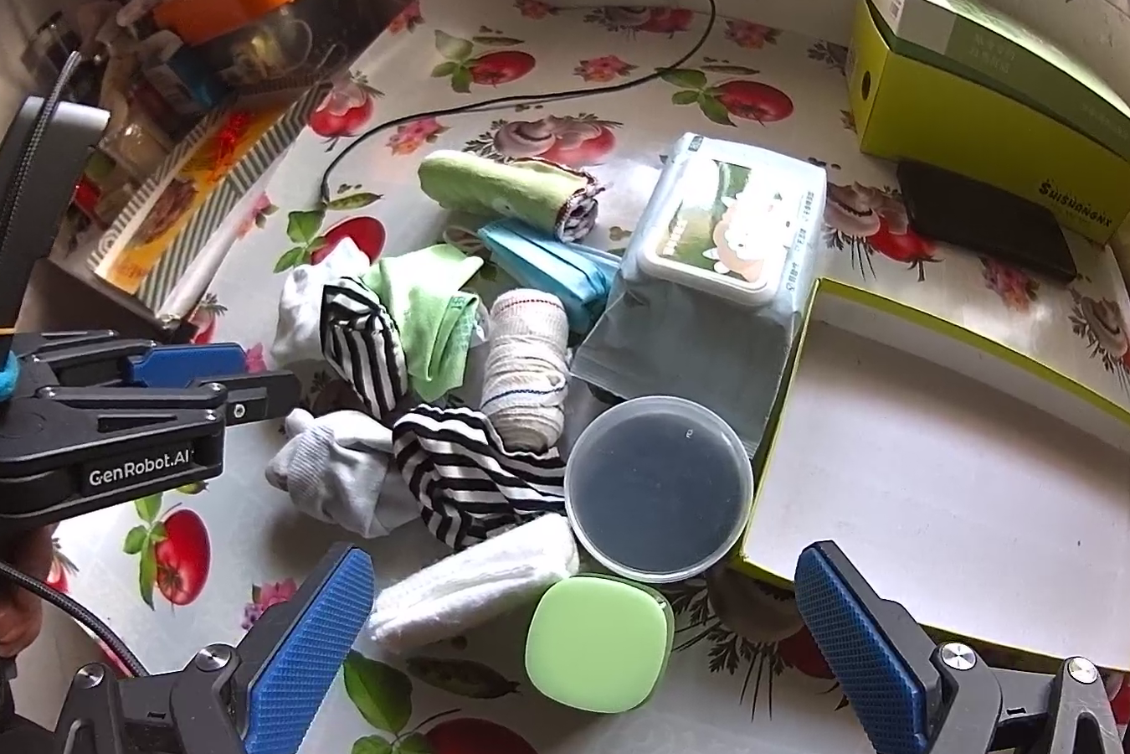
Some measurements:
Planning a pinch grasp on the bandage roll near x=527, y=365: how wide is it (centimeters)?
approx. 4.1 centimeters
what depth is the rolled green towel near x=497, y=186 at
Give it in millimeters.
approx. 281 millimeters
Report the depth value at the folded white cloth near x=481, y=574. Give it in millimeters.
approx. 192 millimeters
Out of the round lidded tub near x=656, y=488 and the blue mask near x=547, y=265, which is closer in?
the round lidded tub
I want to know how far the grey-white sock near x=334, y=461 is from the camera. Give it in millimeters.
approx. 224 millimeters
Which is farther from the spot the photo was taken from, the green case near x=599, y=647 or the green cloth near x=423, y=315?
the green cloth
